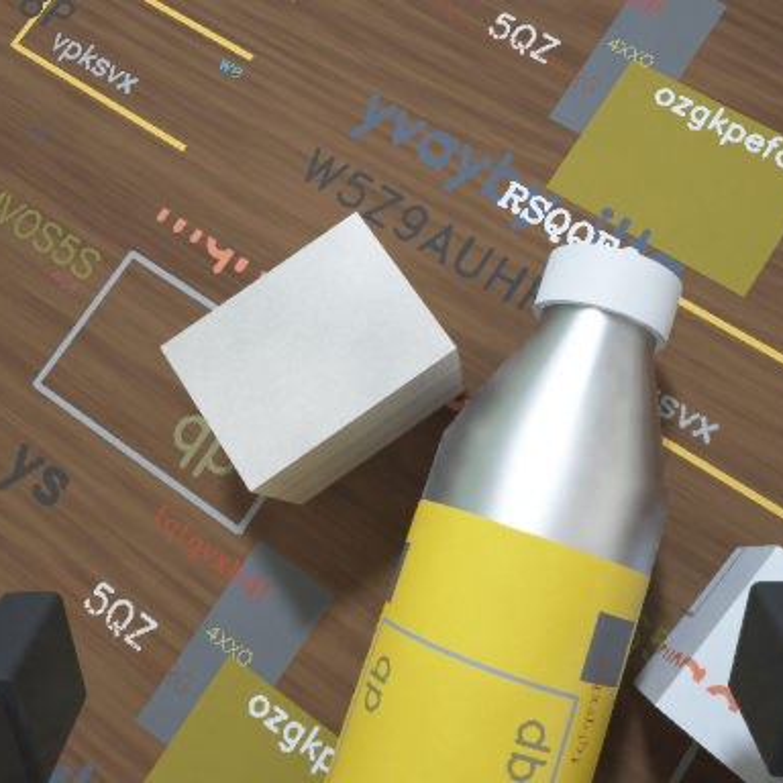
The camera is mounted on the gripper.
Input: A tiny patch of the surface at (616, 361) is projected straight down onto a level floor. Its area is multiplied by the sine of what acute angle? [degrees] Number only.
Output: 61
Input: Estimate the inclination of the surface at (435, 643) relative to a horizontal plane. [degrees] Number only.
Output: 27
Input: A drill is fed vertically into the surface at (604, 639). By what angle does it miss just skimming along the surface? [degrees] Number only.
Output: 44
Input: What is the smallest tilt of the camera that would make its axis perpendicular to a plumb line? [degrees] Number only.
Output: 76
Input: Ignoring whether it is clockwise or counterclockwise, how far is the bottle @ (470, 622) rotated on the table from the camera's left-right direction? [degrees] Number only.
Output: 71
